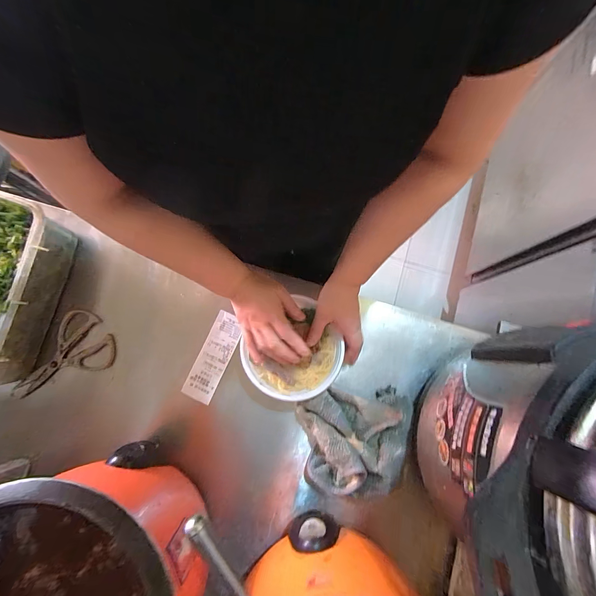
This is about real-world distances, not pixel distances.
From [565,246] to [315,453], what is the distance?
2.351 feet

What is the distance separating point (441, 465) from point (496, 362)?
5.75 inches

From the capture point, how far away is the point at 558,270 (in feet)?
2.262

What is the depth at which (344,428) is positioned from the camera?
47.6 cm

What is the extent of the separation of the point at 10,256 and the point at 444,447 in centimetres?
67.7

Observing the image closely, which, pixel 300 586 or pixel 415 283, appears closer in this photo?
pixel 300 586

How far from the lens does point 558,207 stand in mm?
754

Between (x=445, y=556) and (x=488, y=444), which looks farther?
(x=445, y=556)

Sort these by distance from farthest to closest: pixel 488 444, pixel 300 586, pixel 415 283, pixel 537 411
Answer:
1. pixel 415 283
2. pixel 300 586
3. pixel 488 444
4. pixel 537 411

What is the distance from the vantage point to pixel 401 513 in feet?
1.580

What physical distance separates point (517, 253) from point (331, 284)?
0.716 metres

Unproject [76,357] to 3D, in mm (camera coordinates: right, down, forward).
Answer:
(-390, 104, 534)

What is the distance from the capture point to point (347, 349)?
494 mm

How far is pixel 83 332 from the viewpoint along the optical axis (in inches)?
21.16

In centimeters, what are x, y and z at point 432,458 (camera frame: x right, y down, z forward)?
(17.9, 21.3, 40.4)

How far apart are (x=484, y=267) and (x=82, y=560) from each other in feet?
3.776

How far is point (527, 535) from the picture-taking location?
0.772ft

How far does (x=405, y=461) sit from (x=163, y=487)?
0.368m

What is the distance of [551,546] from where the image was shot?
229 mm

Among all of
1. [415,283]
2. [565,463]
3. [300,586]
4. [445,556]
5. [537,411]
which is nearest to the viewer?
[565,463]

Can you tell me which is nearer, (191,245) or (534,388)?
(534,388)

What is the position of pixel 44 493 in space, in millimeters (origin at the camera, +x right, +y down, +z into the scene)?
(-257, 198, 308)

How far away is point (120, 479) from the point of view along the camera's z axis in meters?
0.427
